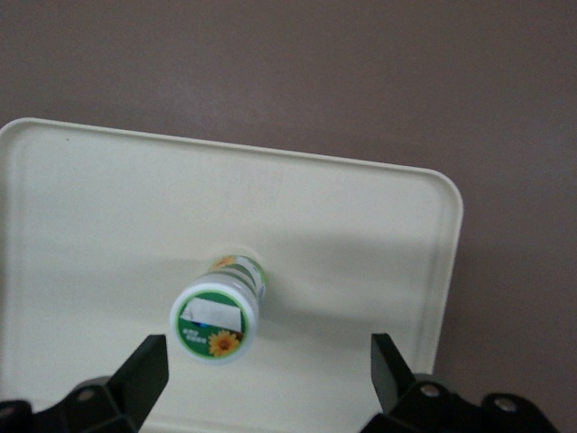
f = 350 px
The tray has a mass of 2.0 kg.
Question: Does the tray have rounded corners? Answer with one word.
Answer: Yes

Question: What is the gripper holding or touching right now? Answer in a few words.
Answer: Nothing, it's empty

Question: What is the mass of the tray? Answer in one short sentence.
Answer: The tray has a mass of 2.0 kg.

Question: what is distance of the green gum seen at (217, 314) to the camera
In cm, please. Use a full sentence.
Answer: By my estimate, the green gum seen at (217, 314) is 21.4 cm from the camera.

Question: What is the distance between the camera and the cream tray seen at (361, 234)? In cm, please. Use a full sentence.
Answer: The estimated depth of the cream tray seen at (361, 234) from the camera is 29.4 cm.

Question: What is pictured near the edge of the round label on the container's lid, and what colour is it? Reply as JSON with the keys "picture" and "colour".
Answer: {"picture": "flower", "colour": "yellow-orange"}

